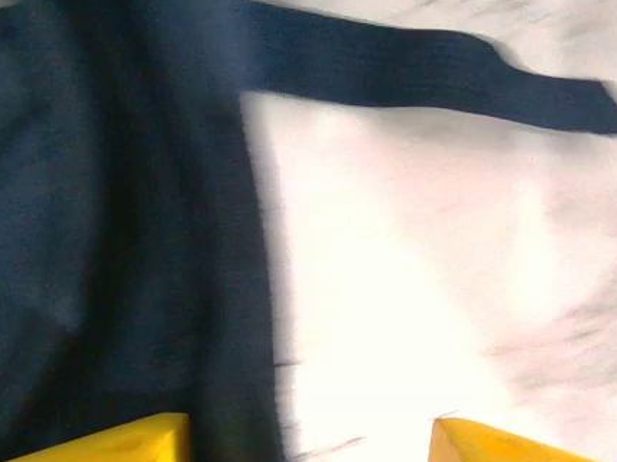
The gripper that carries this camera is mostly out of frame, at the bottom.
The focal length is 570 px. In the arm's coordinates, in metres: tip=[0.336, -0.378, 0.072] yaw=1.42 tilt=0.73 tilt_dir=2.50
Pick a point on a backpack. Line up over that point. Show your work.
Backpack: at (57, 259)
Spot straight below the gripper: (228, 405)
Offset right in the image ≈ -0.043 m
Offset up in the image ≈ 0.035 m
Image right, in the arm's axes = (cos(yaw), sin(yaw)) = (cos(1.42), sin(1.42)) = (0.150, 0.989)
Image up, in the arm's axes = (-sin(yaw), cos(yaw)) = (-0.989, 0.150)
Move = offset right * image right + offset up * image up = -0.043 * (0.150, 0.989) + 0.035 * (-0.989, 0.150) = (-0.041, -0.037) m
New position = tip + move = (0.336, -0.378) + (-0.041, -0.037) = (0.295, -0.415) m
Distance to move = sqrt((-0.041)^2 + (-0.037)^2) = 0.055 m
Lined up before moving (within 0.02 m)? 0.055 >= 0.02, so no
